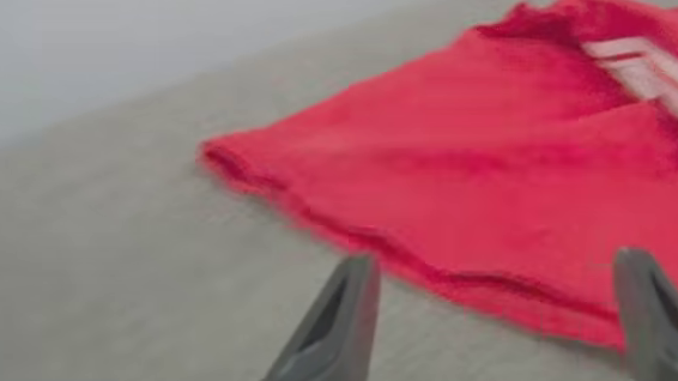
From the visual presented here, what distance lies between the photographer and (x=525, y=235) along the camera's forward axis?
242 millimetres

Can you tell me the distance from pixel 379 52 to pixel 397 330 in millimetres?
179

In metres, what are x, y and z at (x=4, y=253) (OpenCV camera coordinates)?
(-0.113, 0.022, 0.238)

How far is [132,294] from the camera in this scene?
0.225 meters

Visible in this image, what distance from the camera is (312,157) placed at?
0.267 meters

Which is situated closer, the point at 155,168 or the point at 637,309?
the point at 637,309

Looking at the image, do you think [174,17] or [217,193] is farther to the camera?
[174,17]

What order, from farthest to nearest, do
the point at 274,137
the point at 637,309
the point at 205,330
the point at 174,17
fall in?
the point at 174,17 > the point at 274,137 > the point at 205,330 > the point at 637,309

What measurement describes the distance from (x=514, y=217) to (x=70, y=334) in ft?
0.543

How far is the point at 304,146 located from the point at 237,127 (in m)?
0.034

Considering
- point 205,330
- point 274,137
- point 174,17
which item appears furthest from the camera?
point 174,17

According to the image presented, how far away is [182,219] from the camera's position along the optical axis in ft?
0.815

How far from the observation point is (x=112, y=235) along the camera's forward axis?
0.244 meters

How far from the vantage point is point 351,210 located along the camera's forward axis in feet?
0.814

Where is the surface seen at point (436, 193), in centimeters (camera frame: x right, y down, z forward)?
(4.2, 0.1, 25.9)

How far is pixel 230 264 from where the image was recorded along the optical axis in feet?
0.767

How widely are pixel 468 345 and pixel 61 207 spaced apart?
16.1cm

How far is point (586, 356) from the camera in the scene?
0.676 feet

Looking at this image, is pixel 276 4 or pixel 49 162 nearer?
pixel 49 162

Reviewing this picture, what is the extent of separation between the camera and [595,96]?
12.45 inches

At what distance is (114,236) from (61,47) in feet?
0.776

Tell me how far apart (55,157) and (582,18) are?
269 millimetres

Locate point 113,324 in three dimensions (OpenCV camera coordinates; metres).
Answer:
(-0.071, 0.044, 0.217)
